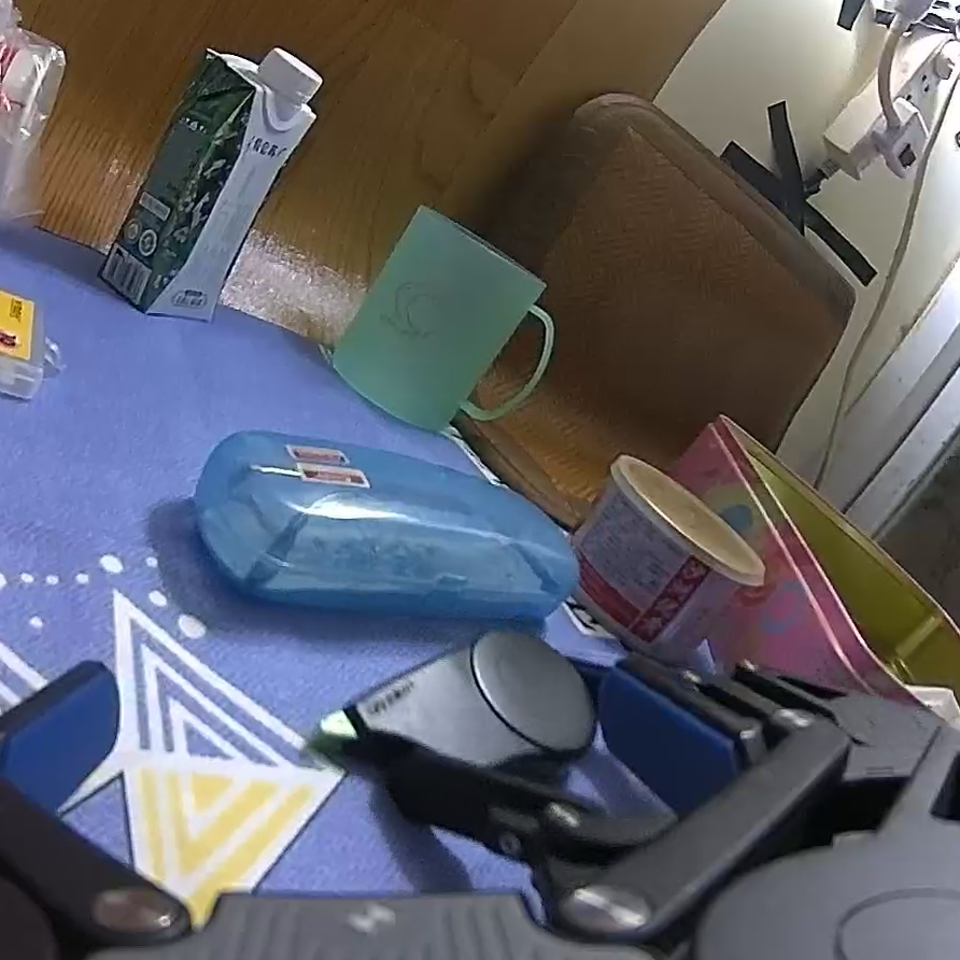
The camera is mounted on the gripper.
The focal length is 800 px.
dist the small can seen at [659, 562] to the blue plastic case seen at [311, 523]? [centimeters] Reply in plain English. Looks like 16.9cm.
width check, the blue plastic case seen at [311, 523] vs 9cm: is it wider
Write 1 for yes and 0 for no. 0
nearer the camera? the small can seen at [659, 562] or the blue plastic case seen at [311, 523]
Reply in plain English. The blue plastic case is closer.
